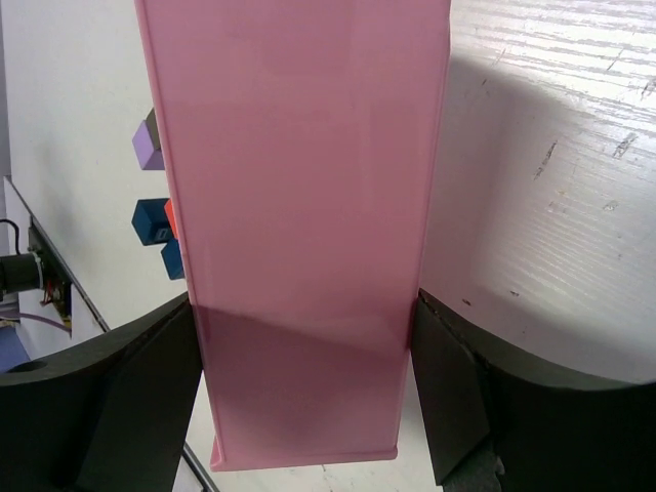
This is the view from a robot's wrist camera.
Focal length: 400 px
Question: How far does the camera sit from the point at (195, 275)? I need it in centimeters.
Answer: 11.7

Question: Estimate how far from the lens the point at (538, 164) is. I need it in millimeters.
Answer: 157

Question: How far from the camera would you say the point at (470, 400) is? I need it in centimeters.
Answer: 8.6

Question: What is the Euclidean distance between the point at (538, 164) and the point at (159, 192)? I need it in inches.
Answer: 12.9

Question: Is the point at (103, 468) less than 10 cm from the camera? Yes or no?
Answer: yes

